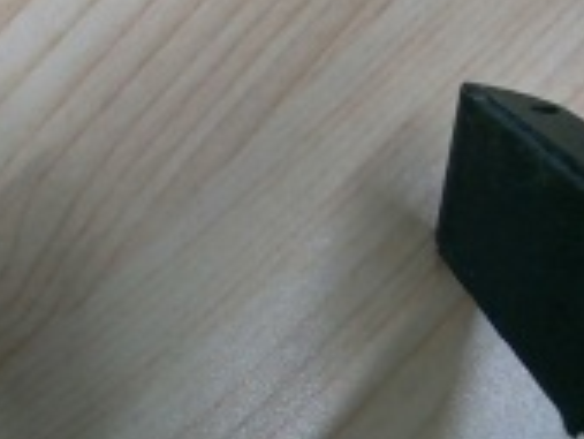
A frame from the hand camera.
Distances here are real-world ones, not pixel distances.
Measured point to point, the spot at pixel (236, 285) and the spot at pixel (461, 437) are 3.4 cm apart.
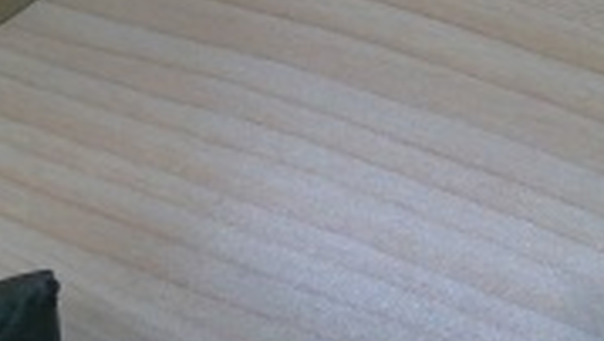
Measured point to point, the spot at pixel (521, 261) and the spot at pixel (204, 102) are 6.2 cm apart.
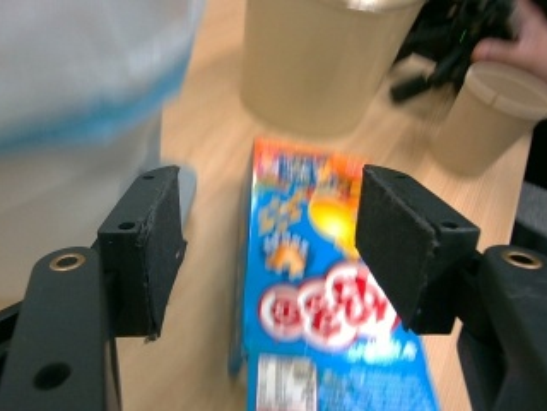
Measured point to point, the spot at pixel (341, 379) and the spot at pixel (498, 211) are 26.0 cm apart.
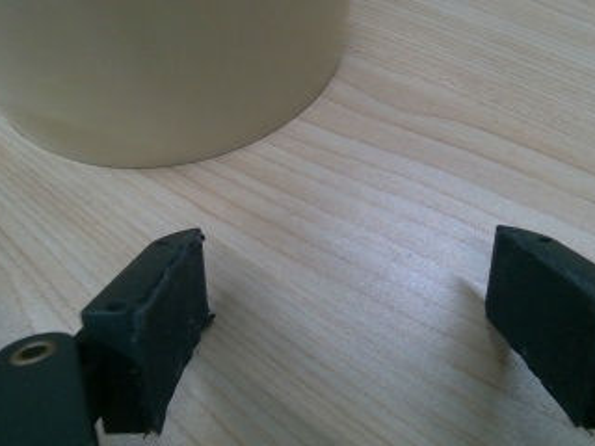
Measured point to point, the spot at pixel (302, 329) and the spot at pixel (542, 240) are 5.9 cm apart.
